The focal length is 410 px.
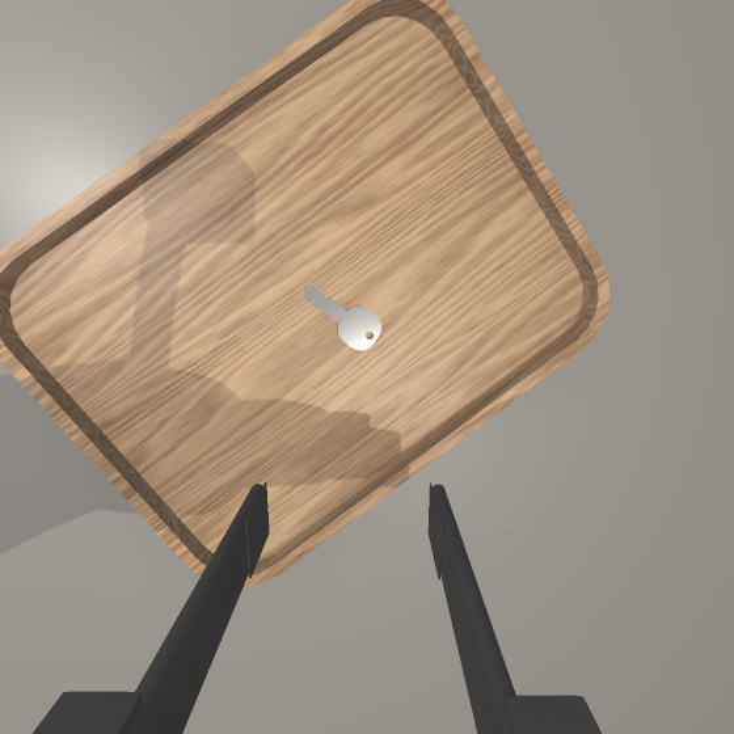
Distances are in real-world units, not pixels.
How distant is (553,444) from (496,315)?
0.08 meters

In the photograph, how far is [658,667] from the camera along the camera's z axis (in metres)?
0.26

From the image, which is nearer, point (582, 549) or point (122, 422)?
point (122, 422)

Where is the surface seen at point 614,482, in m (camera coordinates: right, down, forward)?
(0.146, 0.068, 0.241)

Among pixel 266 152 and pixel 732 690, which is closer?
pixel 266 152

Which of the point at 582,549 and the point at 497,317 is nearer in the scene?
the point at 497,317

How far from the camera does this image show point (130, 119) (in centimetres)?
19.0

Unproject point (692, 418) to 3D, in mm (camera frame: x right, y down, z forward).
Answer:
(193, 31, 242)

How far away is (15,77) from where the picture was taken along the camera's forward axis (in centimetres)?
18.3

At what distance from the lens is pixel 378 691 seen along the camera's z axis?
0.24 m

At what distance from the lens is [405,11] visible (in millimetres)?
192

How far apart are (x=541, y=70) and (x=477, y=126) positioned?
4.6 centimetres

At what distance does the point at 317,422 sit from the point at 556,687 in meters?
0.23

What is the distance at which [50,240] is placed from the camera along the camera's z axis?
0.18m

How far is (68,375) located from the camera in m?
0.20

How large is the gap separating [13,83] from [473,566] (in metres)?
0.33

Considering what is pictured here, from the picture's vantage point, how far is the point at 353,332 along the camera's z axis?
20.7 cm
